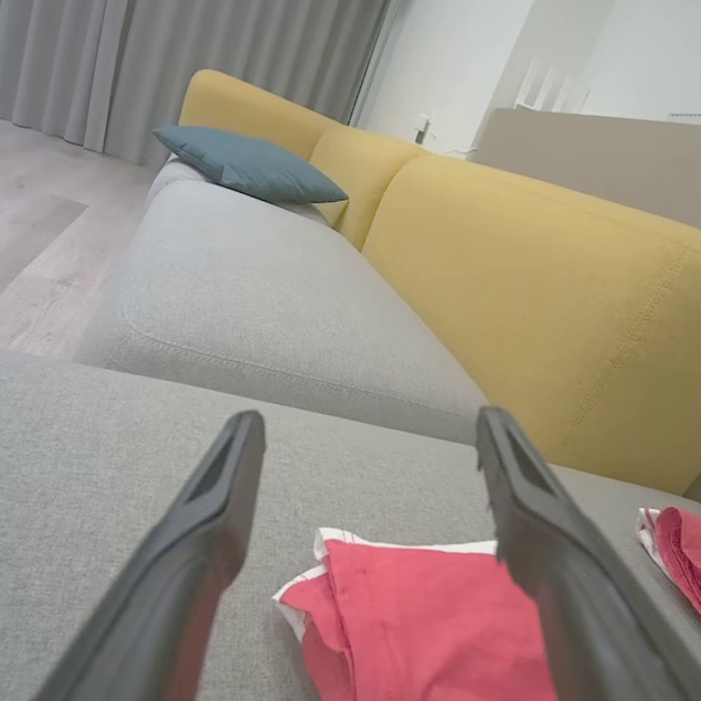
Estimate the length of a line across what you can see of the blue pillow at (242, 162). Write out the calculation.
True size ≈ 66.7 cm
Opposite edges: (153, 131), (346, 199)
Size in the image = √((346 - 153)² + (199 - 131)²) = 205 px
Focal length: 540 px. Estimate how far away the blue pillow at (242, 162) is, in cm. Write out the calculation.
Distance from the camera = focal length · true size / size in the image = 540 · 66.7 / 205 = 175.7 cm
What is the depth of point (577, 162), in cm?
135.5
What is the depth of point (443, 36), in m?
2.397
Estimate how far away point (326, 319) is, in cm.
76.7
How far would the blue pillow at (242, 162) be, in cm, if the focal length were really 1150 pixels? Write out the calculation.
Distance from the camera = focal length · true size / size in the image = 1150 · 66.7 / 205 = 374.2 cm
